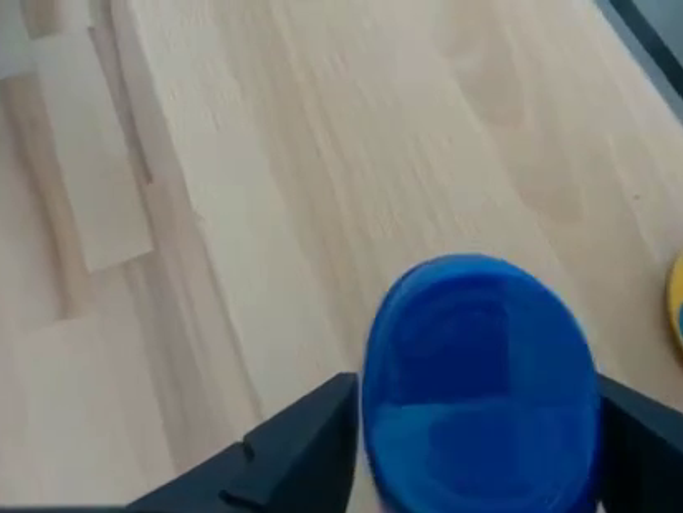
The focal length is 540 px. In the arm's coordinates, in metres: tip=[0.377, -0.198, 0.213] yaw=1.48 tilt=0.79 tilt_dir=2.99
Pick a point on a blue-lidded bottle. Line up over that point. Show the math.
Blue-lidded bottle: at (477, 412)
Where the gripper would land: (475, 392)
Gap right in the picture ≈ -0.003 m
Gap up in the picture ≈ -0.009 m
Picture right, in the arm's axes = (cos(yaw), sin(yaw)) = (cos(1.48), sin(1.48)) = (0.091, 0.996)
Picture up, in the arm's axes = (-sin(yaw), cos(yaw)) = (-0.996, 0.091)
Move = gap right × picture right + gap up × picture up = -0.003 × (0.091, 0.996) + (-0.009) × (-0.996, 0.091) = (0.009, -0.004) m
New position = tip + move = (0.377, -0.198) + (0.009, -0.004) = (0.386, -0.202) m
Length of the move = √(0.009² + (-0.004)²) = 0.010 m
Lined up to begin with (within 0.02 m)? 0.010 < 0.02, so yes
